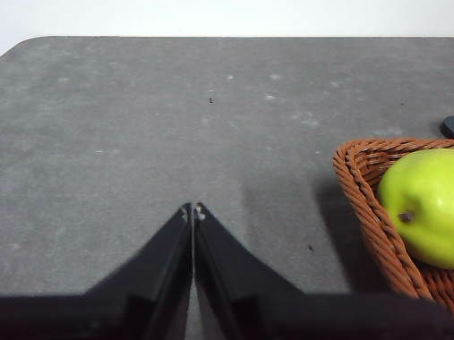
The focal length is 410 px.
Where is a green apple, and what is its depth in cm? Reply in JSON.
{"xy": [425, 190], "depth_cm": 23.4}
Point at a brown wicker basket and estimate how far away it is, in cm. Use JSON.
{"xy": [360, 160], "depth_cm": 29.1}
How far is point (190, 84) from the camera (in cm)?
56.4
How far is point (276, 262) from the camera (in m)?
0.286
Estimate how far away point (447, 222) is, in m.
0.226
